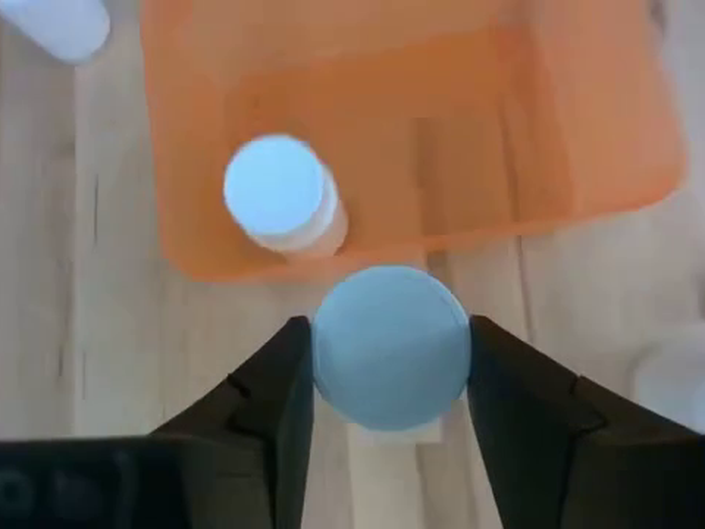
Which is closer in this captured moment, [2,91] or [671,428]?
[671,428]

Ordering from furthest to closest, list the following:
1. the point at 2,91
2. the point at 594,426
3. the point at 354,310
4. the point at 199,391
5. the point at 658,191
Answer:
1. the point at 2,91
2. the point at 199,391
3. the point at 658,191
4. the point at 354,310
5. the point at 594,426

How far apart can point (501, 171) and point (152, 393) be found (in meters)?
0.202

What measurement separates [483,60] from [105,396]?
9.94 inches

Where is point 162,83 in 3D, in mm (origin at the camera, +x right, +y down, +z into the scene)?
(-76, -73, 192)

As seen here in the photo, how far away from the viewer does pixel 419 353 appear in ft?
0.347

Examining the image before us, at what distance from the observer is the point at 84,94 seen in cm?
25.7

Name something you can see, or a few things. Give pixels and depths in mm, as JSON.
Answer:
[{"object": "white pill bottle", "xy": [389, 350], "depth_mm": 106}]

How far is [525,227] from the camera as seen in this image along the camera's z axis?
22.6 centimetres

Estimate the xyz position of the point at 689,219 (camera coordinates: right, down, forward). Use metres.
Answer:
(0.159, -0.021, 0.224)

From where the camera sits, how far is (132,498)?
36 mm

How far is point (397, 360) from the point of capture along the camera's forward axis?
0.106m

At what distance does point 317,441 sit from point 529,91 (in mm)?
199

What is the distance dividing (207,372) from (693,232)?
9.47 inches

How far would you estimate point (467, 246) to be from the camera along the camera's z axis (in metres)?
0.230

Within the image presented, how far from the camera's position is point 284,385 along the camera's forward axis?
7.3cm

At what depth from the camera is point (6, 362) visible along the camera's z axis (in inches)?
9.48

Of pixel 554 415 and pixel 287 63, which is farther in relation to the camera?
pixel 287 63
